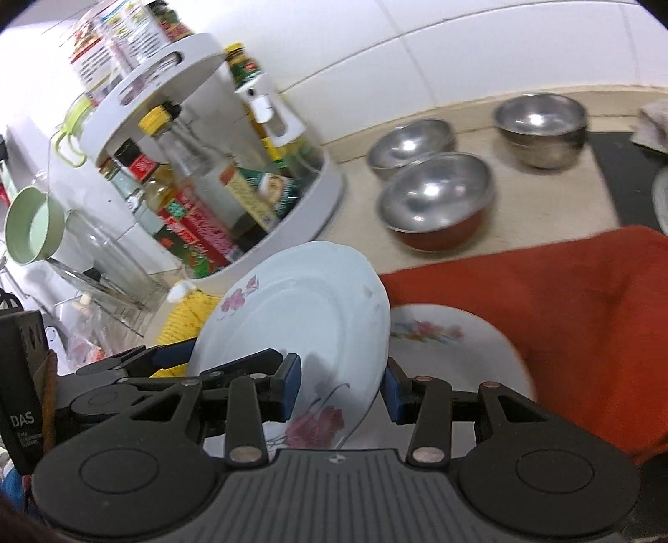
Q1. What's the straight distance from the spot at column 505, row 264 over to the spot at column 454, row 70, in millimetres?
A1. My estimate is 294 mm.

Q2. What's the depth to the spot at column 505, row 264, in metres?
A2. The depth is 0.22 m.

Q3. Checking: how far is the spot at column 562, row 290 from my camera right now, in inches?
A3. 7 in from the camera.

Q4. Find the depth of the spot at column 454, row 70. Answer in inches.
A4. It's roughly 13 in from the lens.

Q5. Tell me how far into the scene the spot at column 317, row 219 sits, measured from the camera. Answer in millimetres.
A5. Approximately 383 mm.

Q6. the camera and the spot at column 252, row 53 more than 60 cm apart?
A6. no

